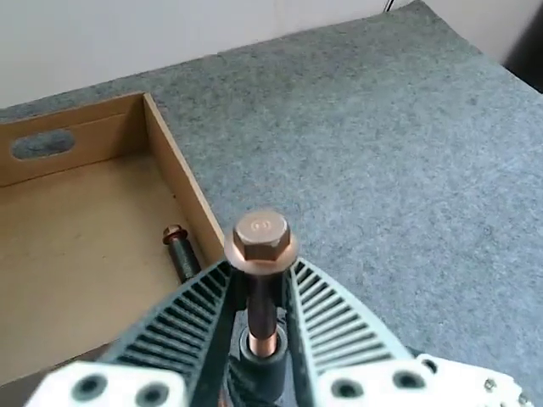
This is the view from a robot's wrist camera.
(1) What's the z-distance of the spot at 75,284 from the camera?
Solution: 0.270 m
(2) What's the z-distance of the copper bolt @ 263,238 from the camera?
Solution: 0.104 m
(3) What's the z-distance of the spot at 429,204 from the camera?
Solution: 0.372 m
